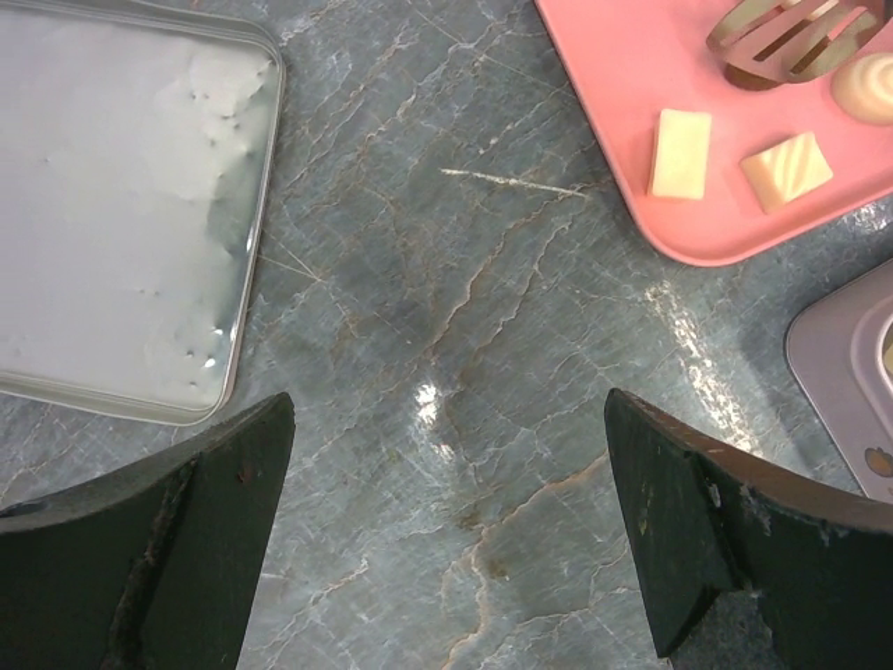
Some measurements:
Prompt: Moving the smooth pink tray at x=636, y=59 away from the photo's centre by pulling: which side is the puller on, left or right?
A) left
B) right
Response: B

Prompt: Is the smooth pink tray at x=636, y=59 more or less of a hazard to an arm working on the left side of the view than to one on the right?
A) less
B) more
Response: A

Prompt: After the wrist spins the camera 180 degrees about its viewing axis, where does the silver container at x=141, y=108 appear, right or left?
A) right
B) left
Response: A

